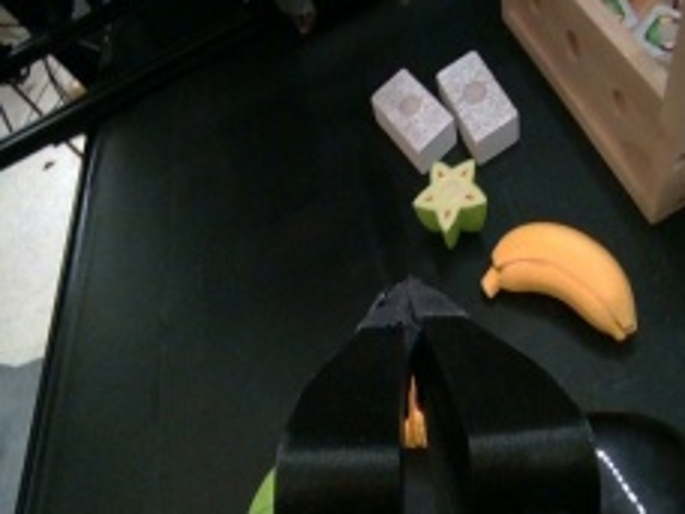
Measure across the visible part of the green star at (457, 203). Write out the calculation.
True size ≈ 4.9 cm
Edge pixels: (413, 208), (484, 201)
Size in the image = √((484 − 413)² + (208 − 201)²) = 71 px
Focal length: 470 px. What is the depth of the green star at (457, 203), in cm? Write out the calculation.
Distance = focal length × true size ÷ size in the image = 470 × 4.9 ÷ 71 = 32.4 cm
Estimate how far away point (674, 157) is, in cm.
27.1
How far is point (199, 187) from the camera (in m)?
0.446
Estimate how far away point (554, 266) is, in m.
0.283
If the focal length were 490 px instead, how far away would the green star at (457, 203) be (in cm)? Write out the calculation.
Distance = focal length × true size ÷ size in the image = 490 × 4.9 ÷ 71 = 33.8 cm
